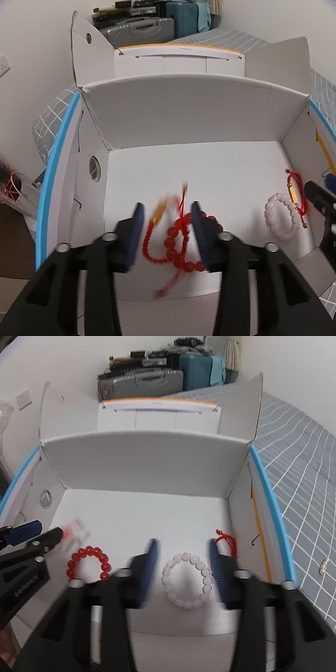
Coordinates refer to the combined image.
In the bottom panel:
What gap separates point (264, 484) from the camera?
0.465ft

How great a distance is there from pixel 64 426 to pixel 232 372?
1.26 metres

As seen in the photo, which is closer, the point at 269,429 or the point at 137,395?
the point at 269,429

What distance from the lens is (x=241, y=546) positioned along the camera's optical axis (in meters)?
0.19

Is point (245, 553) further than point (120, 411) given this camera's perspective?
No

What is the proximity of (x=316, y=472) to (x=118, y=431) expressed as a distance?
60.4 centimetres

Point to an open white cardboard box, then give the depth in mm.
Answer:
[141,460], 224 mm

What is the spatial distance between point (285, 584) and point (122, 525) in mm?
229

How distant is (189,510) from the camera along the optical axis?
0.851ft

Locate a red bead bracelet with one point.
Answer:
(88, 563)

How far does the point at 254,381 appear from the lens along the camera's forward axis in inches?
6.34

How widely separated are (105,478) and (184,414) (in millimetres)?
267

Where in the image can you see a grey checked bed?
[323,490]

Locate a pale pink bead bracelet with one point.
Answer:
(187,579)

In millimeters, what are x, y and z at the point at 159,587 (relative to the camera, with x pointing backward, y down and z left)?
(-189, 109, 14)

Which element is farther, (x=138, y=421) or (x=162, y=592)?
(x=138, y=421)

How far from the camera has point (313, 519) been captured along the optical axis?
0.809 feet

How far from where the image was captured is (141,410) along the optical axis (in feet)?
1.23

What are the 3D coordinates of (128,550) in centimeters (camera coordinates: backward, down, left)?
(-22.0, 6.7, 5.9)

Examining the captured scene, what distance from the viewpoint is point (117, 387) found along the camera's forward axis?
1.830 feet

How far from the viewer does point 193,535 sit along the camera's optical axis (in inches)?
9.16
